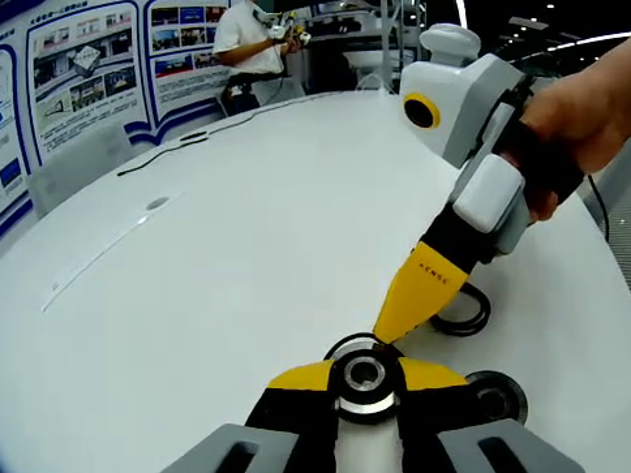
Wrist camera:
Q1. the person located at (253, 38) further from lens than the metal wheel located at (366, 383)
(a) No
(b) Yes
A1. (b)

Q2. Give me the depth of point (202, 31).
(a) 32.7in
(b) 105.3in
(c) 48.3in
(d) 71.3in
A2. (d)

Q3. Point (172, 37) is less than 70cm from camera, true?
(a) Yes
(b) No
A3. (b)

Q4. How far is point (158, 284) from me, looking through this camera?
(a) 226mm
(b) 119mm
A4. (a)

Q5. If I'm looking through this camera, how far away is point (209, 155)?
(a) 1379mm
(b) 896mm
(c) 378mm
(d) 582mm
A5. (d)

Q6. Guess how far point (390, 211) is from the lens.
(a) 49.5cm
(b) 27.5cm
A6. (b)

